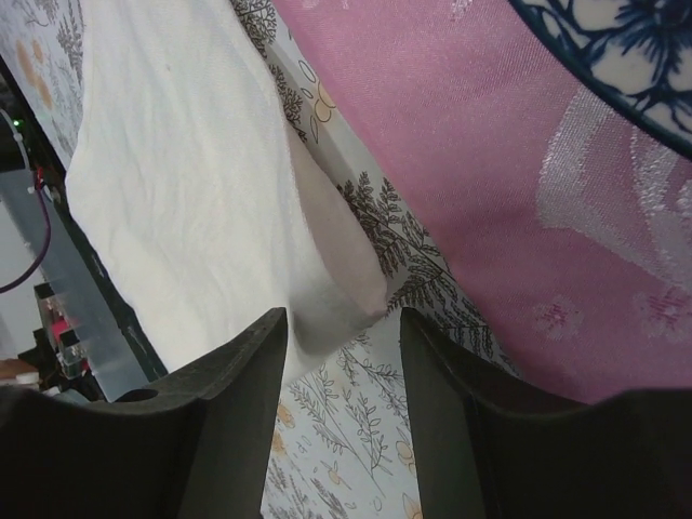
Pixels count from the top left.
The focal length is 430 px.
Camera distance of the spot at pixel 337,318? It's about 136 mm away.
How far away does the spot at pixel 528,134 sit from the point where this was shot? Estimated at 93 mm.
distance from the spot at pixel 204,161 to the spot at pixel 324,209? 108 mm or so.
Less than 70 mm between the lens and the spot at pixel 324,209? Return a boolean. false
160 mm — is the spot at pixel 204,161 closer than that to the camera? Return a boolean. false
